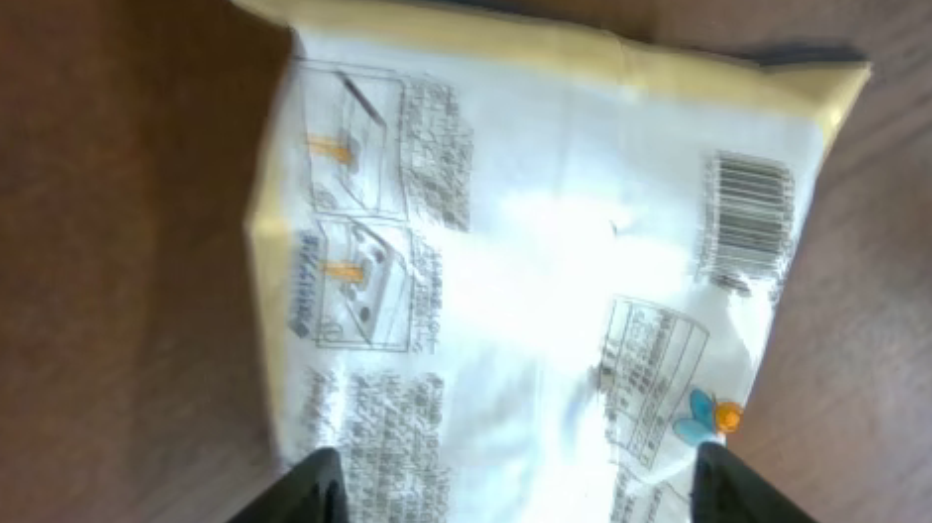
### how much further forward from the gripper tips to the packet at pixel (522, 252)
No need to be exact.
4 centimeters from the fingertips.

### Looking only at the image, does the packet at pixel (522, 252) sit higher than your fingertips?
Yes.

